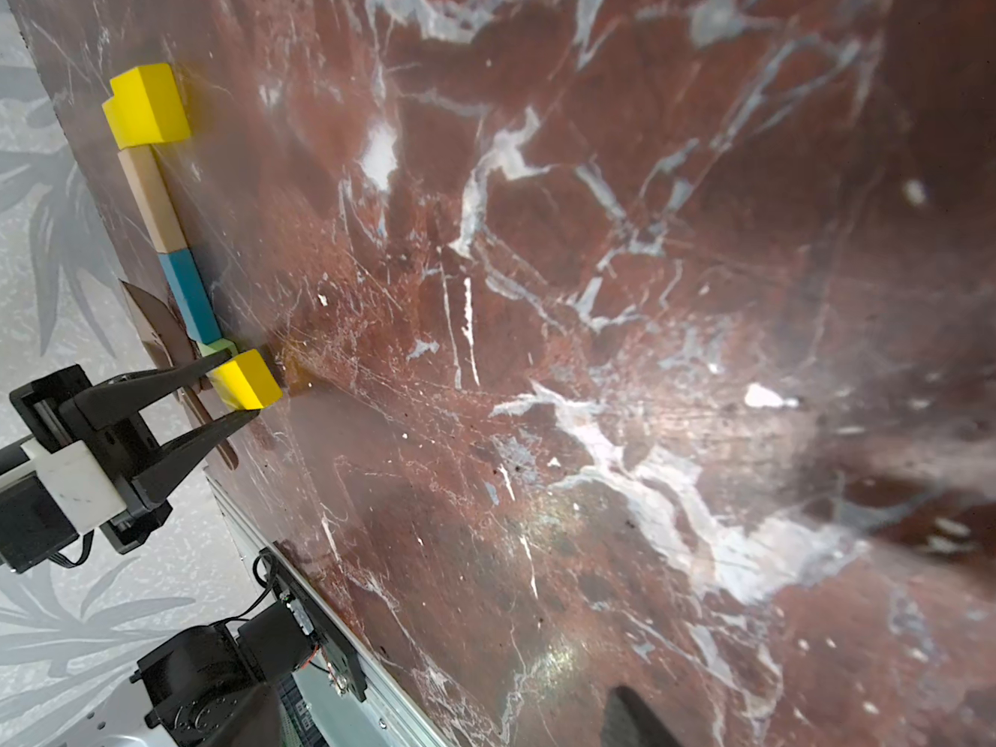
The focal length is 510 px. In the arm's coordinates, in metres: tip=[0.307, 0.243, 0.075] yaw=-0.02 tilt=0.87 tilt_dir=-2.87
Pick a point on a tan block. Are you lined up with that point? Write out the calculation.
Tan block: at (137, 160)
Going straight down, the gripper lands at: (642, 512)
Gap right in the picture ≈ -0.343 m
Gap up in the picture ≈ 0.016 m
Picture right, in the arm's axes = (cos(yaw), sin(yaw)) = (cos(-0.02), sin(-0.02)) = (1.000, -0.020)
Picture up, in the arm's axes = (-sin(yaw), cos(yaw)) = (0.020, 1.000)
Move = gap right × picture right + gap up × picture up = -0.343 × (1.000, -0.020) + 0.016 × (0.020, 1.000) = (-0.343, 0.023) m
New position = tip + move = (0.307, 0.243) + (-0.343, 0.023) = (-0.036, 0.266) m
Distance to move = √((-0.343)² + 0.023²) = 0.344 m
Lined up (within 0.02 m)? 0.344 ≥ 0.02, so no
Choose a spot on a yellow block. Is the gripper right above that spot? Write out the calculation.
Yellow block: at (248, 388)
Going straight down, the gripper lands at: (642, 512)
Gap right in the picture ≈ -0.227 m
Gap up in the picture ≈ -0.079 m (as if seen from straight overhead; perspective puts the point's pixel above the landing spot)
Picture right, in the arm's axes = (cos(yaw), sin(yaw)) = (cos(-0.02), sin(-0.02)) = (1.000, -0.020)
Picture up, in the arm's axes = (-sin(yaw), cos(yaw)) = (0.020, 1.000)
Move = gap right × picture right + gap up × picture up = -0.227 × (1.000, -0.020) + (-0.079) × (0.020, 1.000) = (-0.229, -0.074) m
New position = tip + move = (0.307, 0.243) + (-0.229, -0.074) = (0.078, 0.169) m
Distance to move = √((-0.229)² + (-0.074)²) = 0.241 m
Lined up (within 0.02 m)? 0.241 ≥ 0.02, so no
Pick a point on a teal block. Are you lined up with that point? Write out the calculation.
Teal block: at (178, 266)
Going straight down, the gripper lands at: (642, 512)
Gap right in the picture ≈ -0.327 m
Gap up in the picture ≈ -0.043 m (as if seen from straight overhead; perspective puts the point's pixel above the landing spot)
Picture right, in the arm's axes = (cos(yaw), sin(yaw)) = (cos(-0.02), sin(-0.02)) = (1.000, -0.020)
Picture up, in the arm's axes = (-sin(yaw), cos(yaw)) = (0.020, 1.000)
Move = gap right × picture right + gap up × picture up = -0.327 × (1.000, -0.020) + (-0.043) × (0.020, 1.000) = (-0.328, -0.036) m
New position = tip + move = (0.307, 0.243) + (-0.328, -0.036) = (-0.021, 0.207) m
Distance to move = √((-0.328)² + (-0.036)²) = 0.330 m
Lined up (within 0.02 m)? 0.330 ≥ 0.02, so no
